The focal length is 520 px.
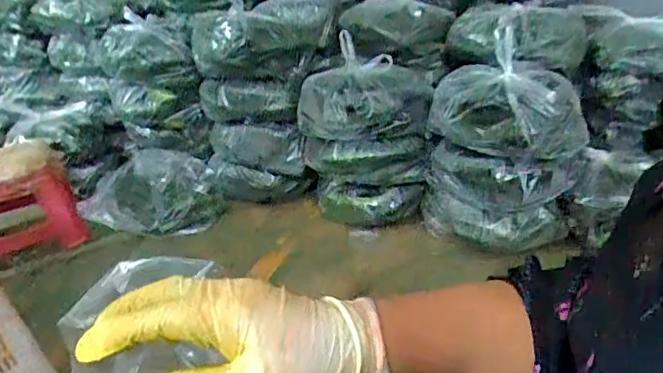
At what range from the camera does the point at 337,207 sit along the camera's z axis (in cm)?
153.0

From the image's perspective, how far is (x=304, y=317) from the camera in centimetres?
31.7

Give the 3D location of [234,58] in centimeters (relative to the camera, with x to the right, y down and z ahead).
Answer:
(-27.2, -35.9, 146.0)

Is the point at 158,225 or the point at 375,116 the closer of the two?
the point at 375,116

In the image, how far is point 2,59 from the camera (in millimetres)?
1921

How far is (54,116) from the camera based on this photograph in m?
1.745

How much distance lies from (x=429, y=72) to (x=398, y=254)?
0.530 metres

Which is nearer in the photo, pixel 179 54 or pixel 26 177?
pixel 26 177

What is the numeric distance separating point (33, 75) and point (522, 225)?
1.763 m

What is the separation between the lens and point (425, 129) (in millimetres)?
1394

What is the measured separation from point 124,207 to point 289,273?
20.92 inches

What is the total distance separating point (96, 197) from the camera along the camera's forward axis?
152.1 cm

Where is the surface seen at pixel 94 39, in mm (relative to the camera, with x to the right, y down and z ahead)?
(-772, -479, 1693)

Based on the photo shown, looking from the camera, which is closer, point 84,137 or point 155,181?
point 155,181

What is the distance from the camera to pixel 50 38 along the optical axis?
1.799 metres

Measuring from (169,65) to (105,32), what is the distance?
0.269 meters

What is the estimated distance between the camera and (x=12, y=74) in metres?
1.933

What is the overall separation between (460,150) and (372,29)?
0.485 meters

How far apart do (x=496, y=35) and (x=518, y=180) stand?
416 mm

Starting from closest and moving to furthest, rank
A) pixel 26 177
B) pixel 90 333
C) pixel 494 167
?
pixel 90 333
pixel 494 167
pixel 26 177

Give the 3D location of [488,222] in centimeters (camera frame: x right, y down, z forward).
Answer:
(39.8, 9.3, 131.9)

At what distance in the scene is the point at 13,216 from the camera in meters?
1.469

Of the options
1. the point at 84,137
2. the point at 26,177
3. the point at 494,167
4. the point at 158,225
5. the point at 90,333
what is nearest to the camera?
the point at 90,333
